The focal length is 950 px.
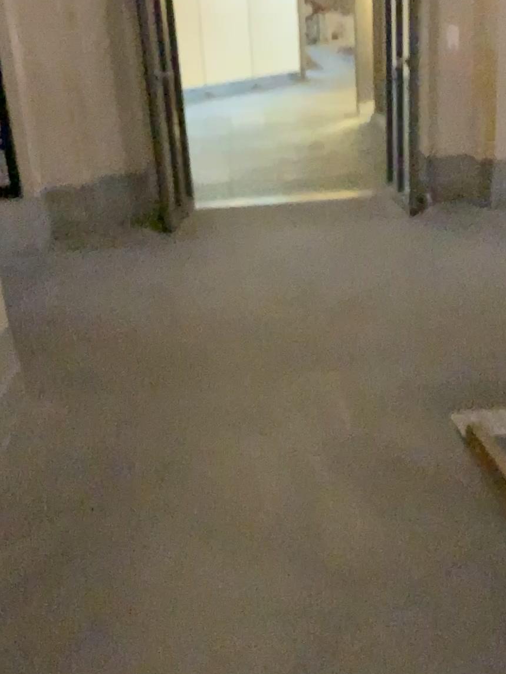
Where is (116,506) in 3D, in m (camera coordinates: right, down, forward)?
(-0.45, 0.56, 3.16)

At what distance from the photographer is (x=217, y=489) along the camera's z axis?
127 inches

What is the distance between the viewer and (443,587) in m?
2.58

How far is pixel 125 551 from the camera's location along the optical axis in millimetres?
2891

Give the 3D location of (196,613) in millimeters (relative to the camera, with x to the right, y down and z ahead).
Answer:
(-152, 745, 2566)

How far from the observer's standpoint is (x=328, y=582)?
2652mm

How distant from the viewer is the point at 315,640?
2.42 m

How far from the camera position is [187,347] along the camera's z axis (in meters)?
4.53

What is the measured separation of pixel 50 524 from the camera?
10.1 ft

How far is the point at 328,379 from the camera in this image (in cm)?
406

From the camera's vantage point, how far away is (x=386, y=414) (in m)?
3.69
